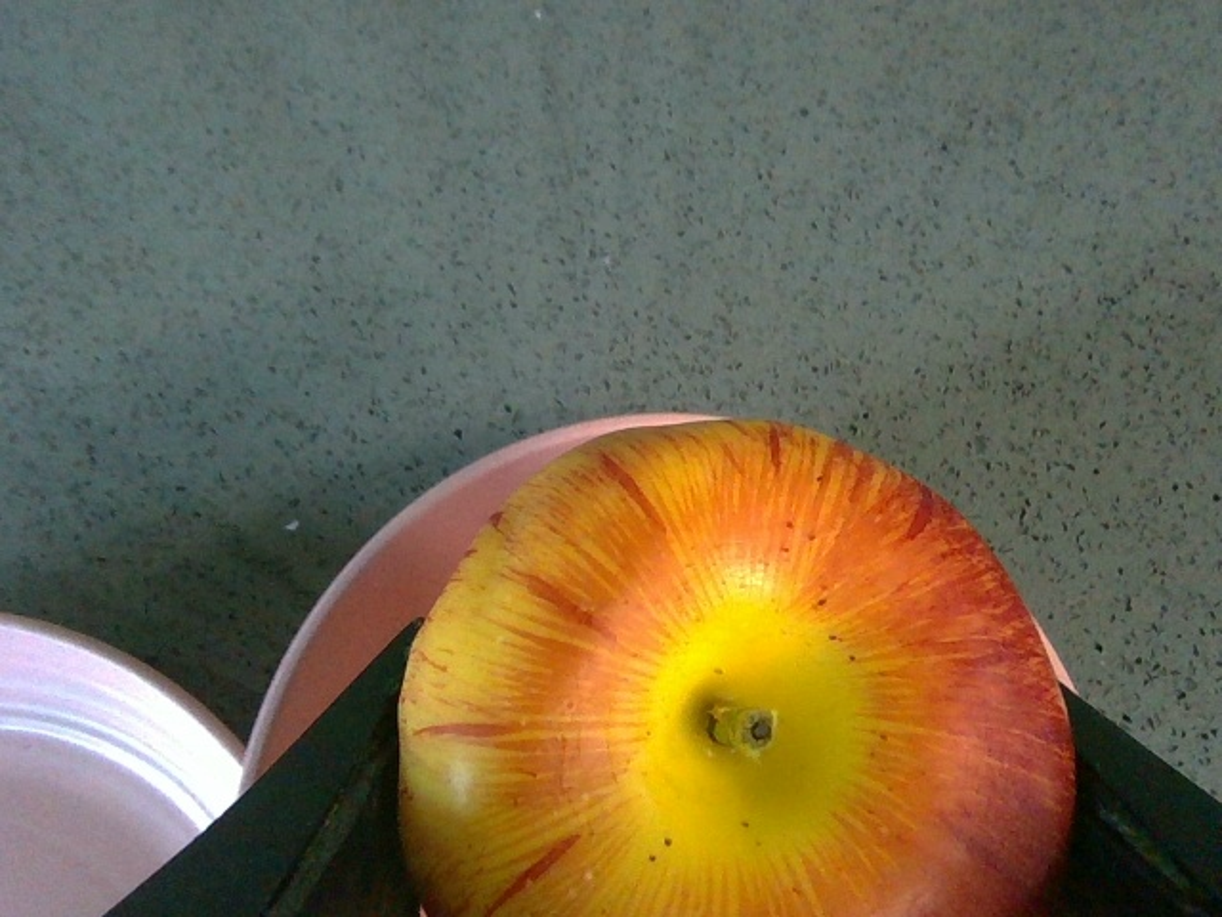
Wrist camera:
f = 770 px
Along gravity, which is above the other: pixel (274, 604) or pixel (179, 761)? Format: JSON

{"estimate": "pixel (179, 761)"}

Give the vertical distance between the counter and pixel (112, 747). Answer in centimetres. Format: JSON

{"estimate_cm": 1.6}

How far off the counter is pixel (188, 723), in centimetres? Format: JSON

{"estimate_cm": 2.9}

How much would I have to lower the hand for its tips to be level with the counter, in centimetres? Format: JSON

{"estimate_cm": 7.7}

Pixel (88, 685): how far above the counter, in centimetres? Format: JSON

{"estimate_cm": 2.5}

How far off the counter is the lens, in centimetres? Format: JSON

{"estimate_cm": 17.9}

